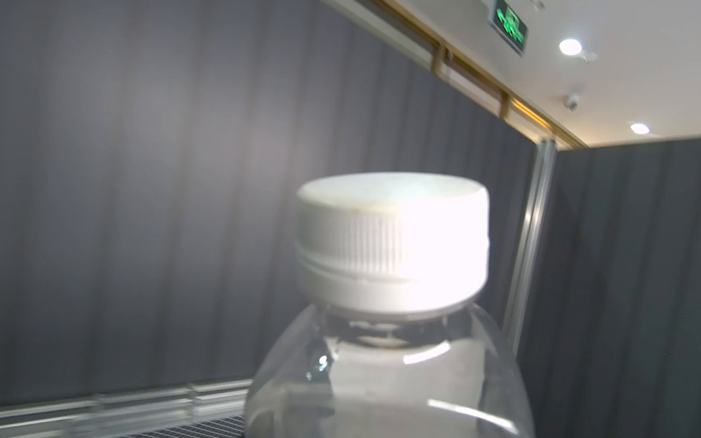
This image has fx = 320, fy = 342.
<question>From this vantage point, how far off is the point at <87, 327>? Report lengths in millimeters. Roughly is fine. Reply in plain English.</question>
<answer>I'd say 341 mm.</answer>
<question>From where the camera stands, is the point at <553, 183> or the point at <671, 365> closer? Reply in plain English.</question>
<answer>The point at <671, 365>, by the look of it.</answer>
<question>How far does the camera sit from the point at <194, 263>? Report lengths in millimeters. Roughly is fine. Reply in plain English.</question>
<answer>I'd say 384 mm.</answer>
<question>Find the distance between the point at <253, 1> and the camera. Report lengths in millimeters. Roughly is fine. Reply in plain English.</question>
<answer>About 389 mm from the camera.</answer>
